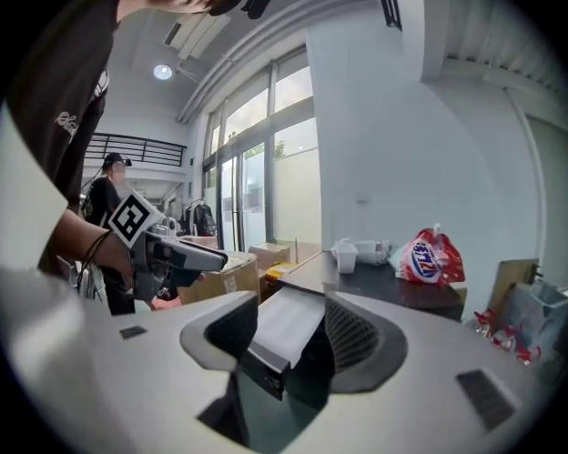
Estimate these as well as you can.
The straight-line distance between point (238,125) and the drawer at (289,320) is 3.589 metres.
From point (259,167) to point (307,286) it is 2.244 metres.
Relative to the camera, point (402,255) sits at a depth of 0.396 metres.
The range from the camera to point (259,167) is 2.241 metres.
The distance between the lens and the drawer at (289,320) is 0.321 metres.
The z-distance from the camera to point (259,164) is 2.238 metres.
